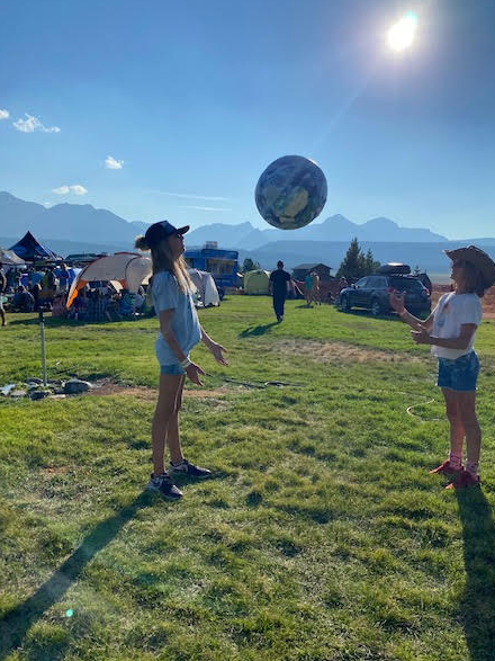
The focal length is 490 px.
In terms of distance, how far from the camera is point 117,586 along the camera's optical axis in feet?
9.23

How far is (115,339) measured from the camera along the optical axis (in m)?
12.6

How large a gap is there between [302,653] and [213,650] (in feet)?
1.39

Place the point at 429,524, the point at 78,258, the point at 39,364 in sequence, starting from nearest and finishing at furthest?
the point at 429,524
the point at 39,364
the point at 78,258

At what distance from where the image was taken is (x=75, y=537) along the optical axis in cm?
328

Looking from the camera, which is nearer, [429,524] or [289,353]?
[429,524]

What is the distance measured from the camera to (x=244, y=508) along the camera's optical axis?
3.76 metres

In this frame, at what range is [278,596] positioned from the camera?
2.75 metres

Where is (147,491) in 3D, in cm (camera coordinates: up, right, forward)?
(-129, -80, 396)

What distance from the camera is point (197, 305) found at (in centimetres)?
2243

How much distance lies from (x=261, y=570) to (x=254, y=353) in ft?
26.4

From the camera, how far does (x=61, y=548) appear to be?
3.16 meters

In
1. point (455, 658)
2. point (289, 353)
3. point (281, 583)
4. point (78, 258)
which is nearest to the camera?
point (455, 658)

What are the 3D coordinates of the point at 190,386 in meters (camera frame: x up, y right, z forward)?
(-0.86, -0.87, 7.53)

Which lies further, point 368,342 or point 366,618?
point 368,342

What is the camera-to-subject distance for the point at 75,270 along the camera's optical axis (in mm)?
22989

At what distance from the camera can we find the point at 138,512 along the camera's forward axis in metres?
3.64

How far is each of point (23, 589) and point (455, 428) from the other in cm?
354

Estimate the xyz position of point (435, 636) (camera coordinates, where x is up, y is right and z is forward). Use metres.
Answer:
(-1.54, 0.95, 2.50)

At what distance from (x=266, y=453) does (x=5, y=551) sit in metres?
2.46

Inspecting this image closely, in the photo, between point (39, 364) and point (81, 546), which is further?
point (39, 364)

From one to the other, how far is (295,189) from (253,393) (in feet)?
10.4

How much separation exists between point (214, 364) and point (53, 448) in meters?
4.66
